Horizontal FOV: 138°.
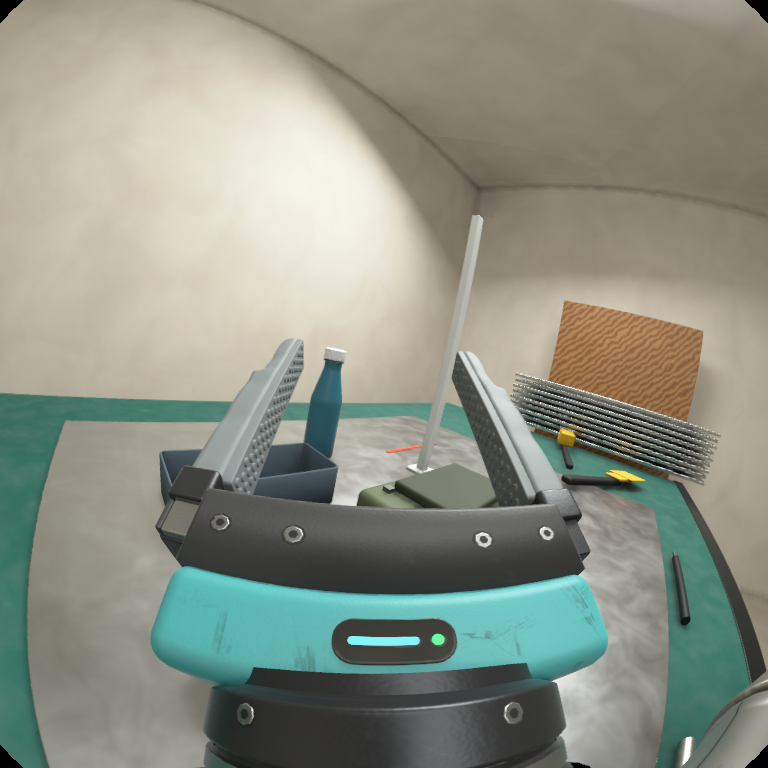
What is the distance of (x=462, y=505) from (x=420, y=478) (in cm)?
6.5

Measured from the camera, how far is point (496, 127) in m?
1.516

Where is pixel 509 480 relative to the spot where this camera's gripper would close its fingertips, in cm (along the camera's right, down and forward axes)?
(4.2, 4.4, -7.6)

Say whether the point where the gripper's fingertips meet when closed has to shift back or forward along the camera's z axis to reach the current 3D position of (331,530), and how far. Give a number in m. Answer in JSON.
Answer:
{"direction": "back", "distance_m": 0.112}

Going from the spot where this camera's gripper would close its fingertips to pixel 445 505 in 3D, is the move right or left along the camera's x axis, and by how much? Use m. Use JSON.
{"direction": "right", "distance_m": 0.063}

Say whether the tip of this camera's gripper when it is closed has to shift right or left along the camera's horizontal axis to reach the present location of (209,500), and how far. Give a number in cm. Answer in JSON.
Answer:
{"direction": "left", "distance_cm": 3.4}

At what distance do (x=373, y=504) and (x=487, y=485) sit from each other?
149 millimetres

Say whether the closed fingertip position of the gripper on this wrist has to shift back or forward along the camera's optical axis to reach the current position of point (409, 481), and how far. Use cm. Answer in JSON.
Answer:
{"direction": "forward", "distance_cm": 16.9}

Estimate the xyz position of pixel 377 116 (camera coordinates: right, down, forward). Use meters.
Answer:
(-0.042, -1.709, 1.526)

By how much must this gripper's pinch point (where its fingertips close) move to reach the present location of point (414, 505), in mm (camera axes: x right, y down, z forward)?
(34, 138, 142)

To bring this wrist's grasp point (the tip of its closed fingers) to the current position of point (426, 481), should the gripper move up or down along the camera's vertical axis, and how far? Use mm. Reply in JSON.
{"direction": "down", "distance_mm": 123}

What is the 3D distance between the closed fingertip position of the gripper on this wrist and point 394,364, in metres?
2.074

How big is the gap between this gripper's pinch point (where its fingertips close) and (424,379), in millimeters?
2397

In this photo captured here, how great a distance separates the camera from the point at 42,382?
746mm

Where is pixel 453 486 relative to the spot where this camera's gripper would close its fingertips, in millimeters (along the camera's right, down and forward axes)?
(82, 130, 176)

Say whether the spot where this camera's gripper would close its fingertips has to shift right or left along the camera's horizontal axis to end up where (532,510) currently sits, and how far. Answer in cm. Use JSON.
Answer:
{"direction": "right", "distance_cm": 3.6}

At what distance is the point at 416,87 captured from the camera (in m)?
1.307

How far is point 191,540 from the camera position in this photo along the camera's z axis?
1.88 inches

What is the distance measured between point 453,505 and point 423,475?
0.069m

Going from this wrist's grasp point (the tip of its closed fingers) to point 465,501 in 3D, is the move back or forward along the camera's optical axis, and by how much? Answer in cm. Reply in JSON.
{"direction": "forward", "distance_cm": 14.2}
